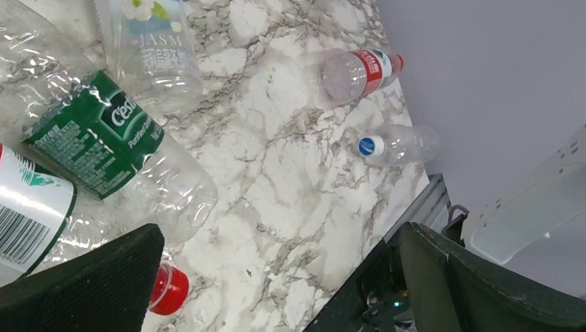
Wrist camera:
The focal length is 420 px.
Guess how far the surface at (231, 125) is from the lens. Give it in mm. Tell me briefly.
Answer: About 414 millimetres.
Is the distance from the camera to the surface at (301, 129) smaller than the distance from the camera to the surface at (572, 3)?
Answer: yep
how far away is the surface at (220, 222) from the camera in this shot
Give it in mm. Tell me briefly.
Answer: 380 millimetres.
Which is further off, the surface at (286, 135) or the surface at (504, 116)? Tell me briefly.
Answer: Probably the surface at (504, 116).
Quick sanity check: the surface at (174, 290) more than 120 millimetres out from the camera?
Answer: yep
